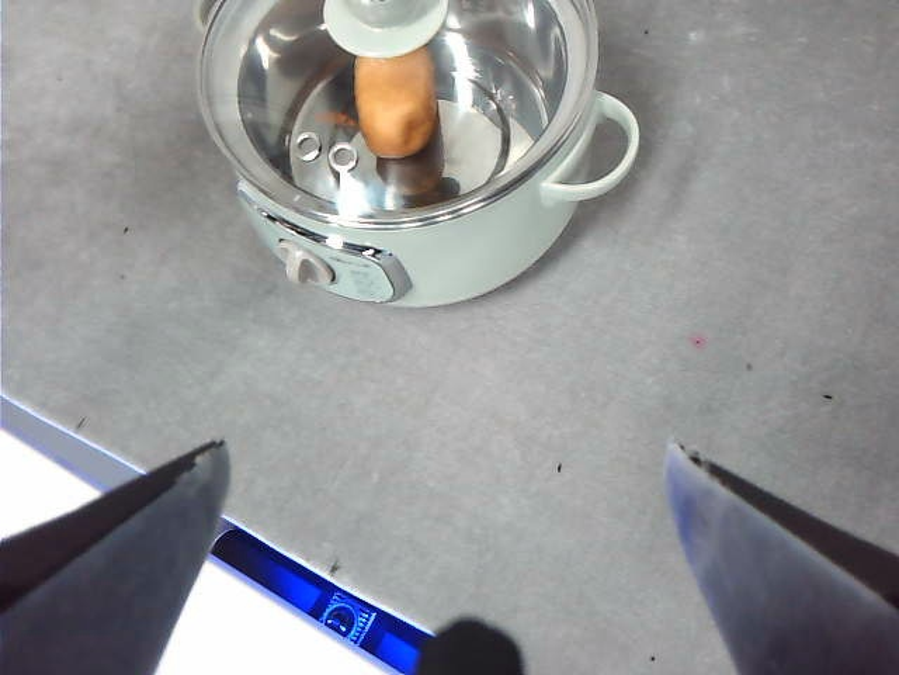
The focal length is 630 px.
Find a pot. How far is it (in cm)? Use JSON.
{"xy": [464, 253], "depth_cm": 38.4}
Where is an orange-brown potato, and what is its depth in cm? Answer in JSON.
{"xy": [395, 103], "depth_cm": 39.6}
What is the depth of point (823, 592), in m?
0.087
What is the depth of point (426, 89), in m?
0.402
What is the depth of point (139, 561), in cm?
9.5
